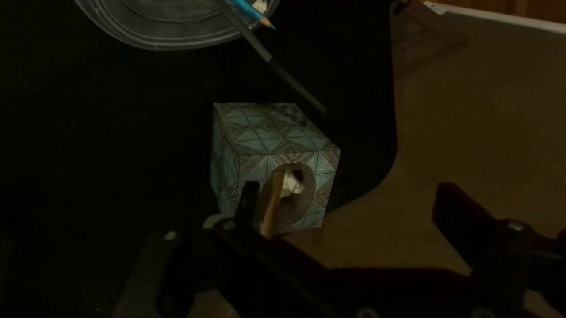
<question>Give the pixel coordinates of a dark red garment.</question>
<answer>not visible</answer>
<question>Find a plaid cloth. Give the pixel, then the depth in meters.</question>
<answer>not visible</answer>
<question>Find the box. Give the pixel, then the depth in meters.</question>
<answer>(274, 132), 0.354 m</answer>
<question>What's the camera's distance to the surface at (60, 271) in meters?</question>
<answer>0.443 m</answer>
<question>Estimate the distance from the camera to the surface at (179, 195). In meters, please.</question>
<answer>0.453 m</answer>
